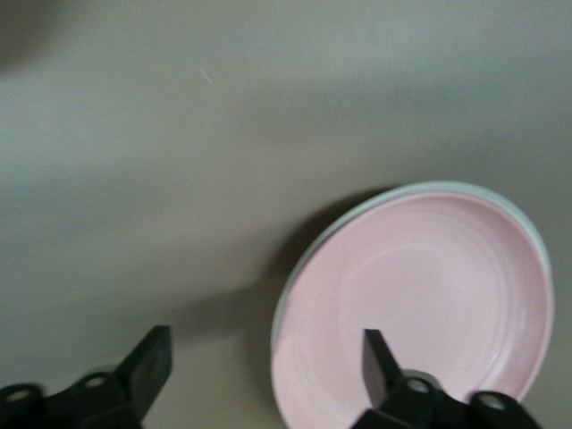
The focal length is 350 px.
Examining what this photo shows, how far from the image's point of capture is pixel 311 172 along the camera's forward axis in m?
0.21

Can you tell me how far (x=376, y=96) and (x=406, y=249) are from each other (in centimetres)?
9.4

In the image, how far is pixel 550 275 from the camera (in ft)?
0.73

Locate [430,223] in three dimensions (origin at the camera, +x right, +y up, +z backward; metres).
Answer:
(0.085, -0.003, -0.208)

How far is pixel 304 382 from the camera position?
0.22m

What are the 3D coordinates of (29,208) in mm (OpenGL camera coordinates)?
(-141, 5, -187)

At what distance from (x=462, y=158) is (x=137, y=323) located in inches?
9.06

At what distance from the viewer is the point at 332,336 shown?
0.716 feet

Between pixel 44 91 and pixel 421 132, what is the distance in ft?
0.69

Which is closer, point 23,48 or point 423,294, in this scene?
point 23,48

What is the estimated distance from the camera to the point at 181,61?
0.591 feet

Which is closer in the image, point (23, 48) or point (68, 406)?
point (68, 406)

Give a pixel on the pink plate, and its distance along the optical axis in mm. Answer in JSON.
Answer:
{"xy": [430, 287], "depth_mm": 225}

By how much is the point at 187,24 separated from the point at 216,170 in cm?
7.6

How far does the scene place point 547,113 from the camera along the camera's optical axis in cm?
22.3

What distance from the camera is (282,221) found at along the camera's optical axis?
212 mm

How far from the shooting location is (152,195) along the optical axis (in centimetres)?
19.6

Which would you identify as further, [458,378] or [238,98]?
[458,378]
